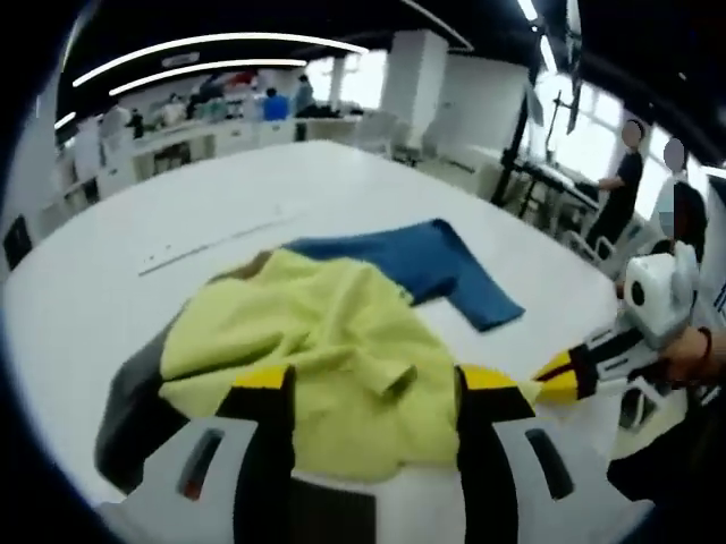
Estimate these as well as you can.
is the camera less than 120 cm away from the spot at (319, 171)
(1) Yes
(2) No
(1) Yes
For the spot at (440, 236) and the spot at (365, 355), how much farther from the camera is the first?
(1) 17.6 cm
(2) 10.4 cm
(1) 17.6 cm
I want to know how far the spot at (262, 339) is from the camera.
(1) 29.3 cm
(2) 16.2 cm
(2) 16.2 cm
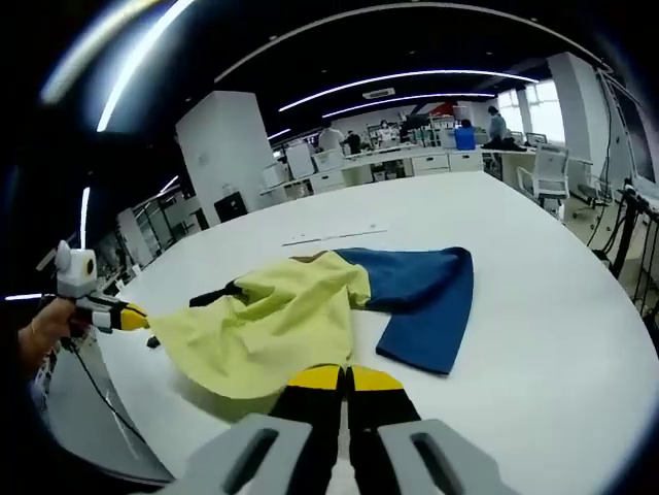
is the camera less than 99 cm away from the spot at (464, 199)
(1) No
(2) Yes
(2) Yes
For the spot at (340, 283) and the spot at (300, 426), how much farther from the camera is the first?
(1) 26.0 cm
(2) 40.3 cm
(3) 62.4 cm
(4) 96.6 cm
(1) 26.0 cm
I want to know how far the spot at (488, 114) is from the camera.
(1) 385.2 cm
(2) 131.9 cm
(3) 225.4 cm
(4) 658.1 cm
(1) 385.2 cm
